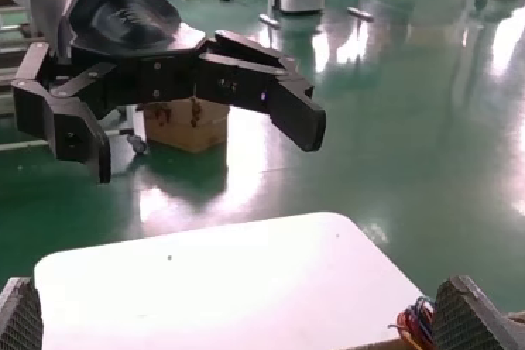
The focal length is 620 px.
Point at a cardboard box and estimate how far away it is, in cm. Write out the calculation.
Pixel: (182, 122)
Opposite edges: (144, 120), (226, 128)
Size in pixels = √((226 − 144)² + (128 − 120)²) = 82 px
True size ≈ 44.7 cm
Depth = focal length × true size ÷ size in pixels = 620 × 44.7 ÷ 82 = 338.0 cm
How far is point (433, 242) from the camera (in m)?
2.437
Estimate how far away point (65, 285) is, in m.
1.006
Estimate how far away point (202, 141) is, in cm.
317.9
